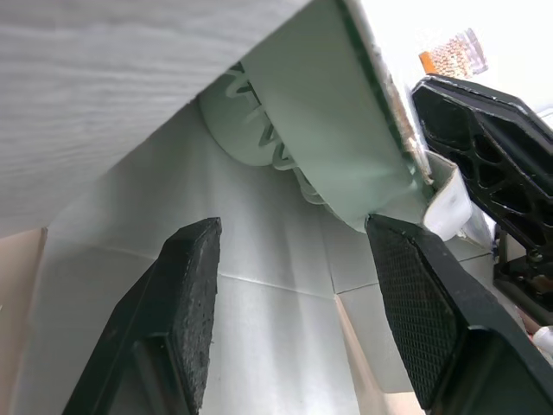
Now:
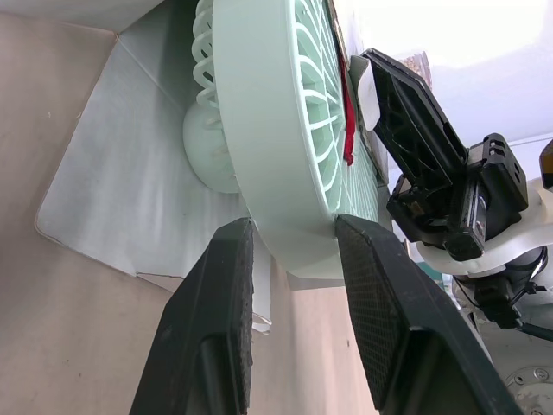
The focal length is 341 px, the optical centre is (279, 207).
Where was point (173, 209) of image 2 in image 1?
hidden
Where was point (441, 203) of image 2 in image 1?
out of view
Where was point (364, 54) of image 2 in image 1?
[423, 95]
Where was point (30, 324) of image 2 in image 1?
out of view
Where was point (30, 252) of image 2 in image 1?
out of view
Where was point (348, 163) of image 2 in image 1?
hidden
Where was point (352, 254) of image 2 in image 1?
on the gripper
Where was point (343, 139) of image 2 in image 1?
hidden
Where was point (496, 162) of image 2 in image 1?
out of view
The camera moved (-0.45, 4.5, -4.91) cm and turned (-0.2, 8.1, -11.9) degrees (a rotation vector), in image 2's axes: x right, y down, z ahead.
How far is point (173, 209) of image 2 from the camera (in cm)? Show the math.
In image 1: hidden, so can't triangulate
Depth ≈ 14.1 cm
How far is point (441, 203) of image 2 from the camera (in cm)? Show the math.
In image 1: out of view, so can't triangulate
Depth ≈ 17.9 cm
